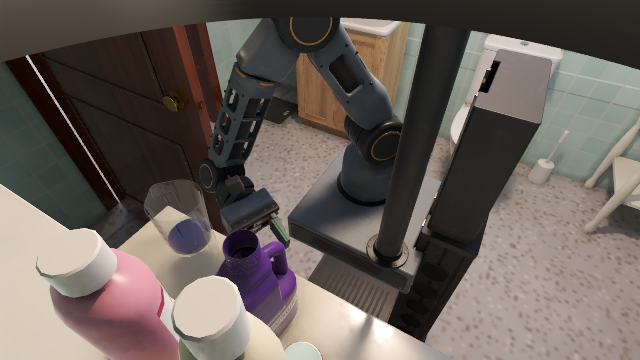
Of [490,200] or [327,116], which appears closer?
[490,200]

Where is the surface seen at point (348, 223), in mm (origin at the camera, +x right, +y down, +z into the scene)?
(66, 100, 774)

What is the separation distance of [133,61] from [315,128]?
1.659 meters

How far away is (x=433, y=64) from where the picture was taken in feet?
1.306

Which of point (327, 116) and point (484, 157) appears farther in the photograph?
point (327, 116)

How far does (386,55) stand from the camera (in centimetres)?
192.2

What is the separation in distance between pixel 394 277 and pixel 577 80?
1861 millimetres

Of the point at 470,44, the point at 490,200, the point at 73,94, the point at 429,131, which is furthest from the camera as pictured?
the point at 470,44

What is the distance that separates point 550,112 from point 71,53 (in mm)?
2402

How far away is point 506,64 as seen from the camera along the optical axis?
57.8 cm

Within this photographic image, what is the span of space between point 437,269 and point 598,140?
1.915 metres

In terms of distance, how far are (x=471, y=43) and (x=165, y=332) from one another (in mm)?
2245

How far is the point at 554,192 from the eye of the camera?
211.9cm

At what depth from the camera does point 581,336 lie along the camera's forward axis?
1500mm

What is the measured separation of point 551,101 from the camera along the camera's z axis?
1.982 m

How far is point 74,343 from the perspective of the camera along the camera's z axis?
28.0cm

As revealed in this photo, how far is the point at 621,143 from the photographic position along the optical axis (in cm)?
188.2

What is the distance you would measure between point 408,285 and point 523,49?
162.2cm

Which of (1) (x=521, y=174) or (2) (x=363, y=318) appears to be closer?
(2) (x=363, y=318)

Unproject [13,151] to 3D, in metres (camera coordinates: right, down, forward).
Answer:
(-1.330, -0.124, 1.457)

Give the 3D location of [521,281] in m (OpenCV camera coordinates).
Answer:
(1.012, 0.510, 1.686)

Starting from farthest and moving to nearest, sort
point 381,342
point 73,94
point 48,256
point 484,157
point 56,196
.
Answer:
point 56,196 → point 73,94 → point 381,342 → point 484,157 → point 48,256

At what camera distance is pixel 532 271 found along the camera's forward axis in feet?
5.662
